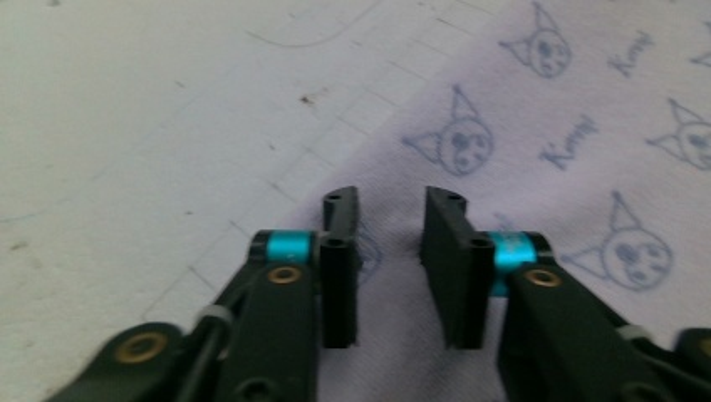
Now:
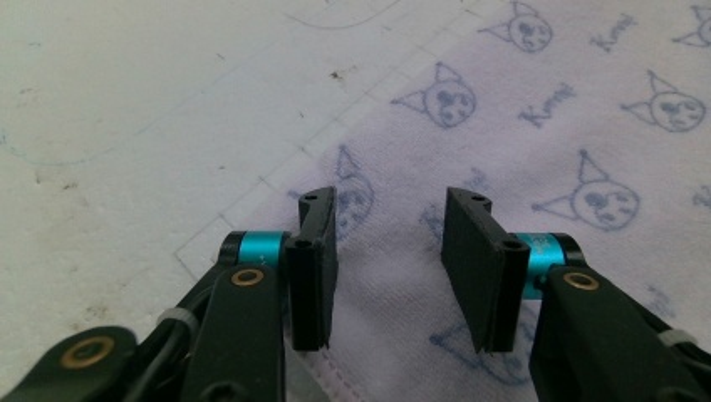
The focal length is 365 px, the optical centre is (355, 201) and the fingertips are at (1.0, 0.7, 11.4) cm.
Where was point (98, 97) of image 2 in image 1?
[46, 139]
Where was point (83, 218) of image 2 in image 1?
[36, 283]
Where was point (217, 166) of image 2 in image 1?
[183, 212]
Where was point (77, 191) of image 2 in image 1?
[28, 251]
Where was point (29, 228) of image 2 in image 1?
out of view
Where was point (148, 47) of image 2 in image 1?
[100, 77]
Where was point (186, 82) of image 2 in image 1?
[144, 116]
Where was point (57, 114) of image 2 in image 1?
[0, 162]
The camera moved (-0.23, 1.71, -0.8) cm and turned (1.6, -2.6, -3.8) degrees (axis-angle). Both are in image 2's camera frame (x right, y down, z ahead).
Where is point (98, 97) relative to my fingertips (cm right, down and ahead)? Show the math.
Match in image 1: (46, 139)
Lens distortion: small
With the camera's turn undone = (46, 139) rotated by (-1.6, 2.6, 3.8) degrees = (79, 133)
Parallax in y = 133 - 97 = 36 px
Pixels from centre = 133 - 201 = -68 px
Depth = (focal length * move down - pixels from centre * move ahead) / parallax = (365 * 1.71 - (-68) * (-0.8)) / 36 = (624.15 - 54.4) / 36 = 569.75 / 36 = 15.8 cm
Right of the camera ~ -11.3 cm
Down from the camera ~ -4.5 cm
From the fingertips = (right, down, depth) - fingertips = (-11.3, -4.5, 15.8) - (1.0, 0.7, 11.4) = (-12.3, -5.2, 4.4) cm
Would the fingertips close on that exact spot? no
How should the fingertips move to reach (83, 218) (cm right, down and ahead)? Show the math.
Match in image 1: (36, 283)
Lens distortion: small
With the camera's turn undone = (36, 283) rotated by (-1.6, 2.6, 3.8) degrees = (58, 270)
Parallax in y = 270 - 218 = 52 px
Pixels from centre = 270 - 201 = 69 px
Depth = (focal length * move down - pixels from centre * move ahead) / parallax = (365 * 1.71 - 69 * (-0.8)) / 52 = (624.15 - (-55.2)) / 52 = 679.35 / 52 = 13.1 cm
Right of the camera = (x - centre x) * depth / focal length = (83 - 355) * 13.1 / 365 = -9.8 cm
Down from the camera = (y - centre y) * depth / focal length = (218 - 201) * 13.1 / 365 = 0.6 cm
From the fingertips = (right, down, depth) - fingertips = (-9.8, 0.6, 13.1) - (1.0, 0.7, 11.4) = (-10.8, -0.1, 1.7) cm
Would the fingertips close on that exact spot? no
